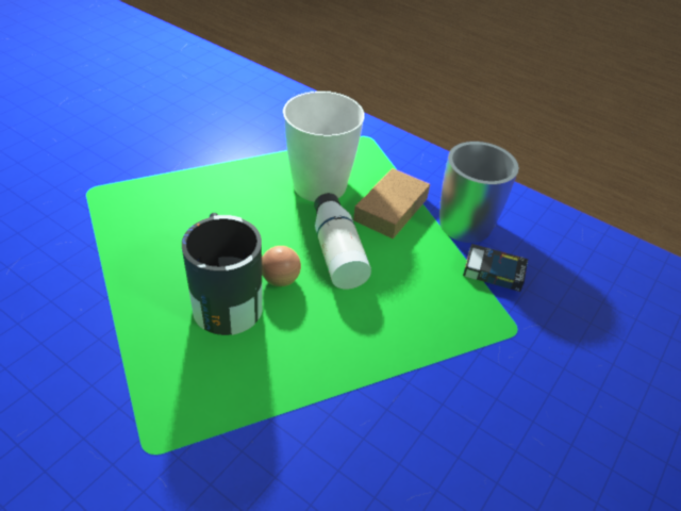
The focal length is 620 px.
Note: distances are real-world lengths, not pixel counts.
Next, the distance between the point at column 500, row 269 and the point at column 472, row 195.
~8.7 cm
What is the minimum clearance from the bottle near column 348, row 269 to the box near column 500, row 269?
~10.7 cm
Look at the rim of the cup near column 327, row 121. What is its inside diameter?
~9.0 cm
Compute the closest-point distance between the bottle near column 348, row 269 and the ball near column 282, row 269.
~2.8 cm
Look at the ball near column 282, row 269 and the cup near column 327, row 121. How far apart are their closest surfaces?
~11.0 cm
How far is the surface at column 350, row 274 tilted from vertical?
~0 degrees
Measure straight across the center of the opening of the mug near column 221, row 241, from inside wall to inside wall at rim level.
~6.4 cm
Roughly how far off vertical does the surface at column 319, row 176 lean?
~8 degrees
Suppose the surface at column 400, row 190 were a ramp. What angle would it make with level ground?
~0 degrees
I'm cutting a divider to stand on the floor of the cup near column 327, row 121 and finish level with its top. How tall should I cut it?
~10.2 cm
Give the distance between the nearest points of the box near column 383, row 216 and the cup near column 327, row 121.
~3.2 cm
